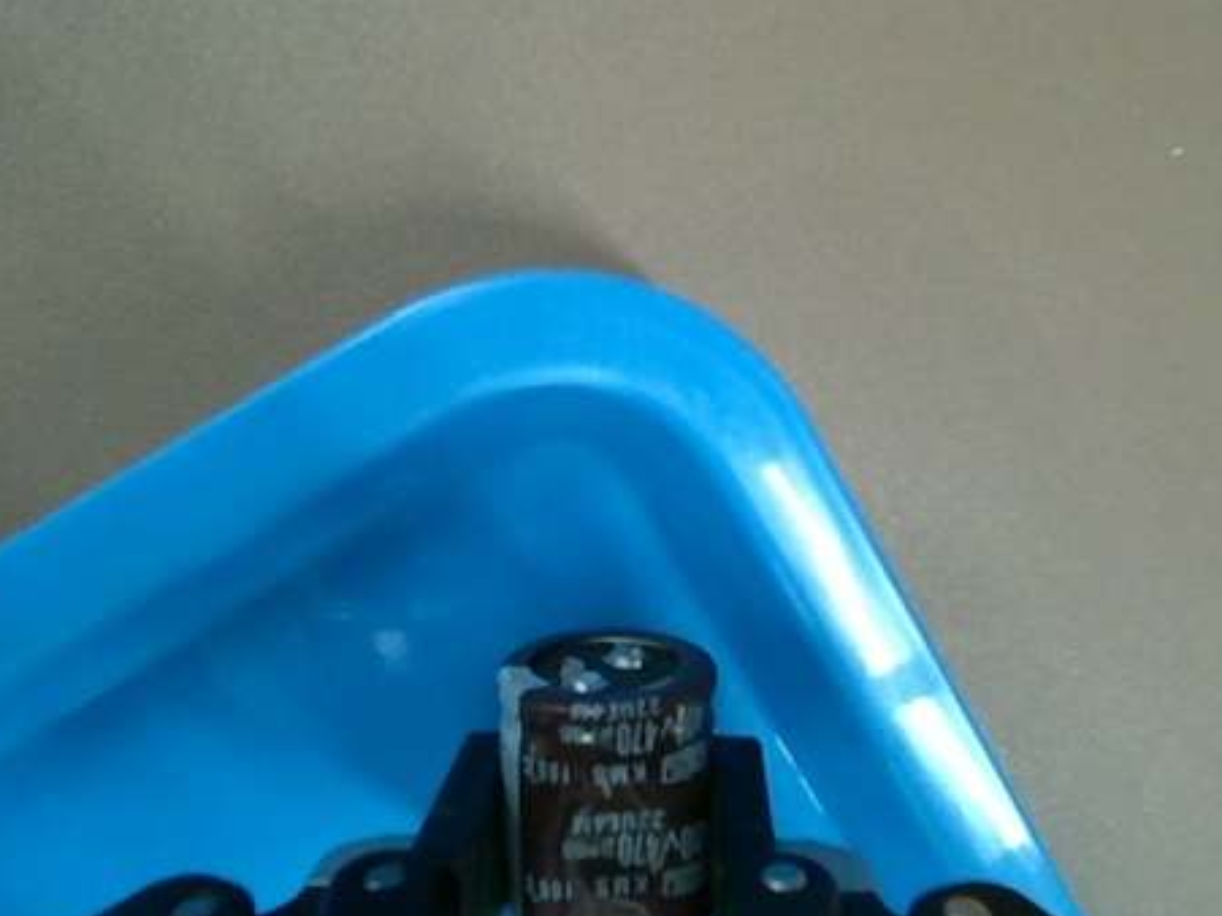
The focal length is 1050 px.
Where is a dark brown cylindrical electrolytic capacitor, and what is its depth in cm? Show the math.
Location: (608, 711)
Opposite edges: (513, 855), (708, 855)
Apparent size = 708 − 513 = 195 px
True size ≈ 2.5 cm
Depth = focal length × true size / apparent size = 1050 × 2.5 / 195 = 13.5 cm
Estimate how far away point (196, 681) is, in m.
0.151
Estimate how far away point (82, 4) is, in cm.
13.8
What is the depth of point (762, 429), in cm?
12.7
